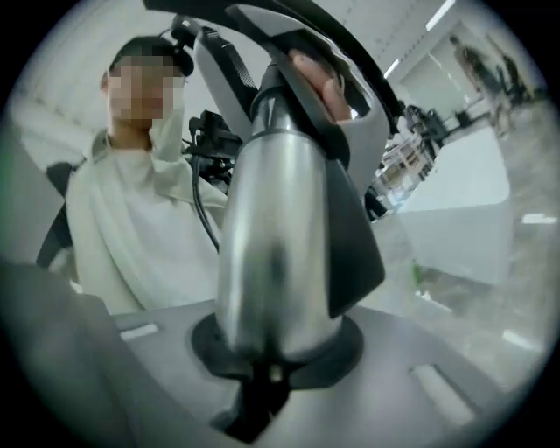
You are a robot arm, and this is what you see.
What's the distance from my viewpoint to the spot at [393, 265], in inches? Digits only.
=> 41.2
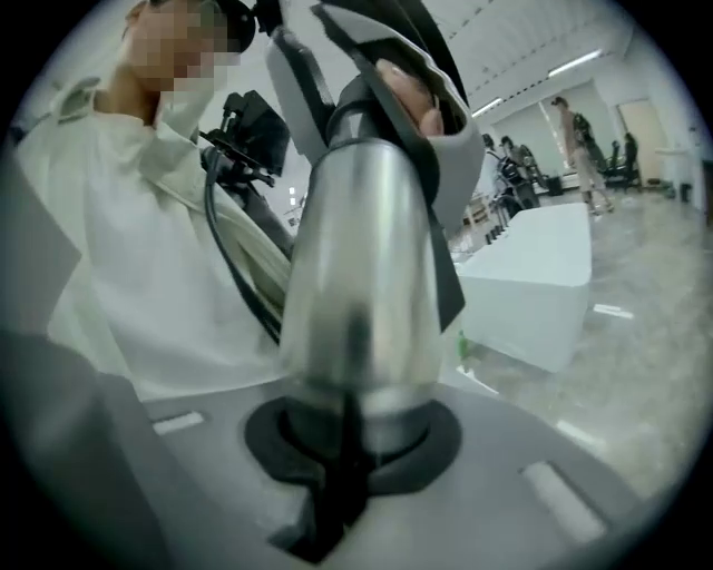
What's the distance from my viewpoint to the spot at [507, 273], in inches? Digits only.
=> 27.1
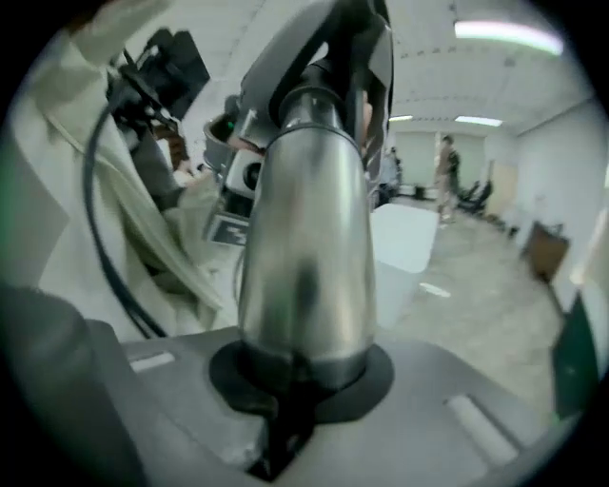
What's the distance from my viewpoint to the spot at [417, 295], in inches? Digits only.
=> 44.4
